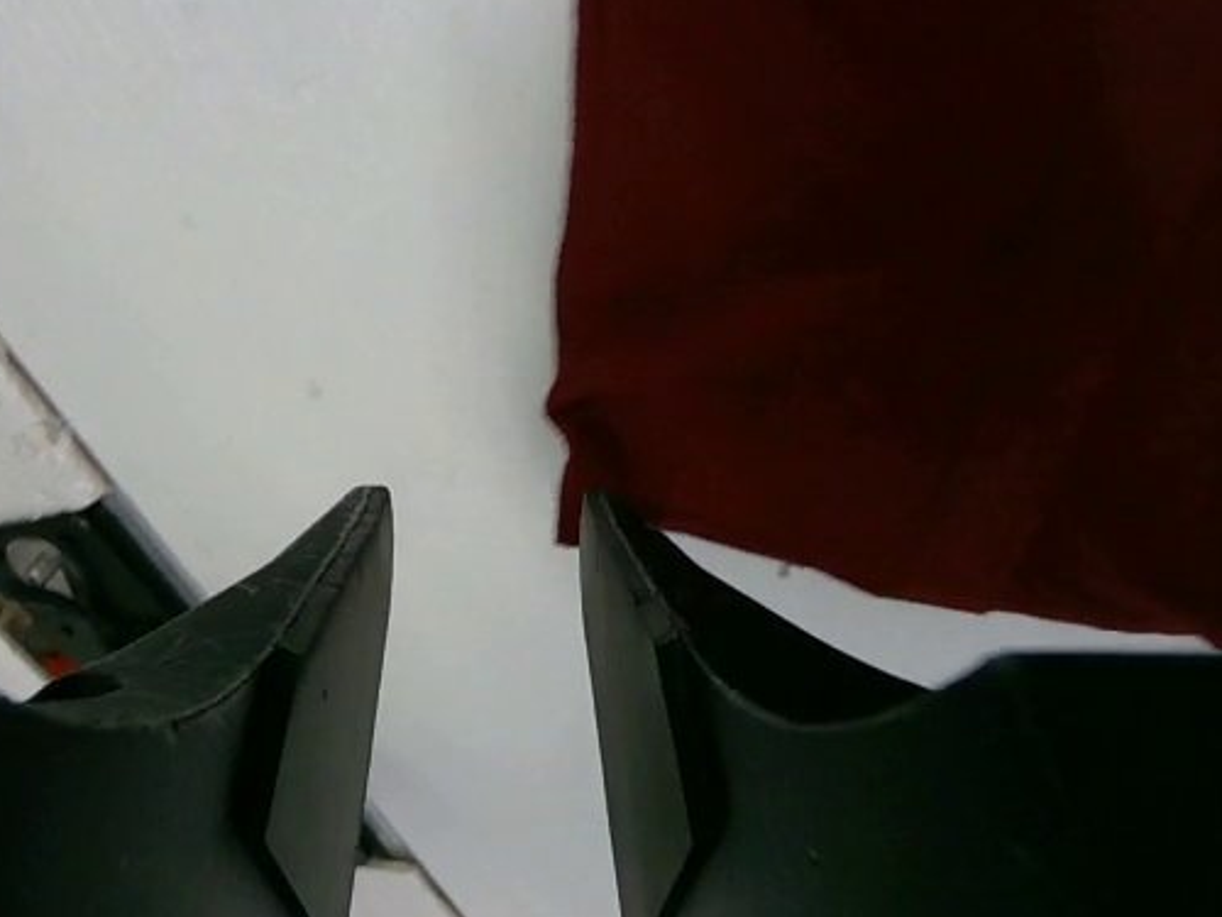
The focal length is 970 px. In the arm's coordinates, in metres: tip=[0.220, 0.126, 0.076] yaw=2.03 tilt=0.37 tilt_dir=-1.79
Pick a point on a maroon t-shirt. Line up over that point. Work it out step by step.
Maroon t-shirt: at (917, 277)
Going straight down, the gripper lands at: (584, 283)
Error right in the picture ≈ 0.064 m
Error up in the picture ≈ 0.011 m
Picture right, in the arm's axes = (cos(yaw), sin(yaw)) = (cos(2.03), sin(2.03)) = (-0.443, 0.896)
Picture up, in the arm's axes = (-sin(yaw), cos(yaw)) = (-0.896, -0.443)
Move = error right × picture right + error up × picture up = 0.064 × (-0.443, 0.896) + 0.011 × (-0.896, -0.443) = (-0.038, 0.052) m
Goal = tip + move = (0.220, 0.126) + (-0.038, 0.052) = (0.182, 0.178) m
Distance to move = √((-0.038)² + 0.052²) = 0.064 m
Lined up before the move (within 0.02 m)? 0.064 ≥ 0.02, so no
